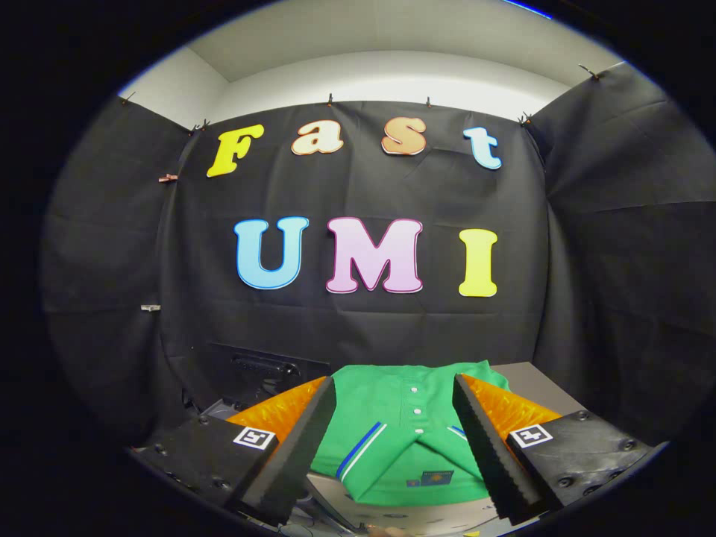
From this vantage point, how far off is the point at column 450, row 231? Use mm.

About 879 millimeters.

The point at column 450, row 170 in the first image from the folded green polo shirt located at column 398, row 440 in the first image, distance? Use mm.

About 1043 millimeters.

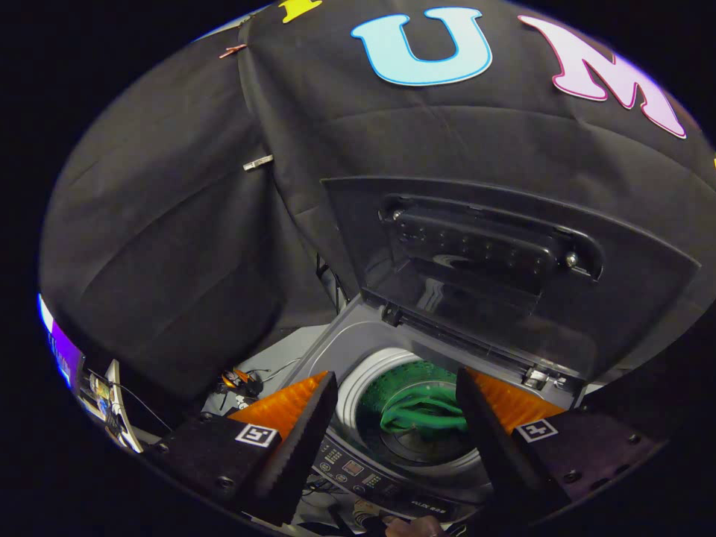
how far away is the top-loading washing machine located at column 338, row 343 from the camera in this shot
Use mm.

About 373 millimeters.

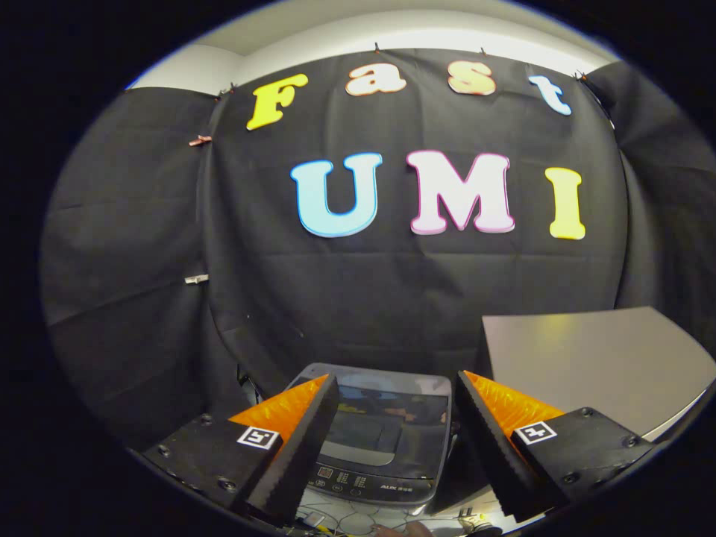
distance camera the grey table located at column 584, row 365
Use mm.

About 167 millimeters.

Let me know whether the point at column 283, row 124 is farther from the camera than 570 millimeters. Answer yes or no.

Yes.

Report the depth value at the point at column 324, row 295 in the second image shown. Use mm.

About 1171 millimeters.

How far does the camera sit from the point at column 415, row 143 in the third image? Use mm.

About 701 millimeters.

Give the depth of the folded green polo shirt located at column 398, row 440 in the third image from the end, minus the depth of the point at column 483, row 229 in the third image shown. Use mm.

-510 millimeters.

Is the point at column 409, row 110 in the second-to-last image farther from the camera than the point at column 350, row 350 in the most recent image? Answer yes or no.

No.

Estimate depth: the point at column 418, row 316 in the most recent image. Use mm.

About 808 millimeters.

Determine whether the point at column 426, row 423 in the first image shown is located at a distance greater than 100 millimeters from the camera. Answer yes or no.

Yes.

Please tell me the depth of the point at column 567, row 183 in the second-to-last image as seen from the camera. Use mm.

About 339 millimeters.

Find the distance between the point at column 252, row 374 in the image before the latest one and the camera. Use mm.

About 1142 millimeters.

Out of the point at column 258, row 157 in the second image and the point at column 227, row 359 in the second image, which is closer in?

The point at column 258, row 157 in the second image.

